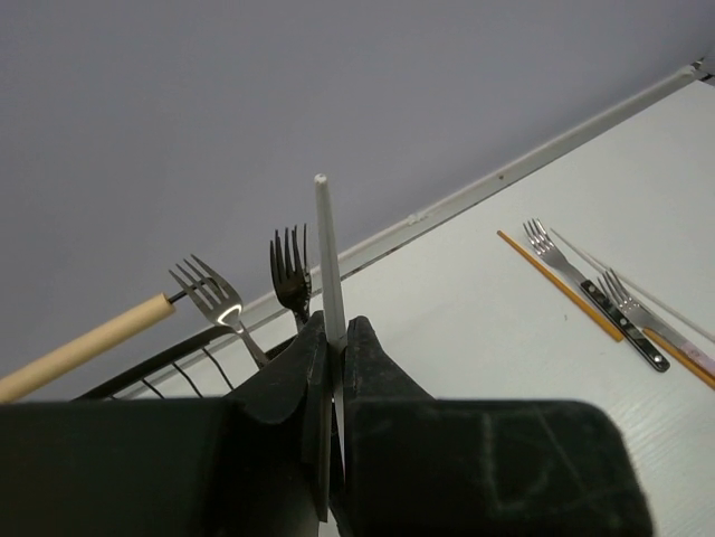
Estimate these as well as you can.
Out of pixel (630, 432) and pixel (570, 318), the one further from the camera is pixel (570, 318).
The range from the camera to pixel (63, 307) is 17.0 inches.
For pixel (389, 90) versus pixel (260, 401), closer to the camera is pixel (260, 401).
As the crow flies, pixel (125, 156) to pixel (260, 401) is 14.3 inches.
